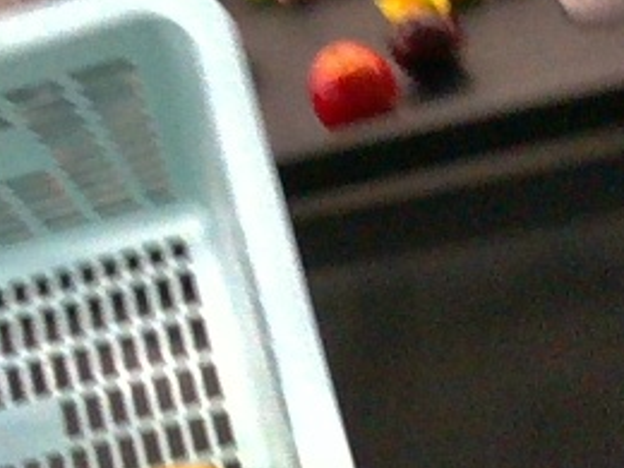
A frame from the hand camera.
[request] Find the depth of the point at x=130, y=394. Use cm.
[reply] 54.2
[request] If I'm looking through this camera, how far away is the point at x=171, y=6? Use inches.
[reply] 15.3
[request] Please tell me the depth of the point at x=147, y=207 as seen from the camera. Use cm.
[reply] 54.9
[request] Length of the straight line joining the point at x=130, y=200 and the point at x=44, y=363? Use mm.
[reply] 109
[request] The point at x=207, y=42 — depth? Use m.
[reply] 0.381
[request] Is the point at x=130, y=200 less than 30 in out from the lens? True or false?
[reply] True
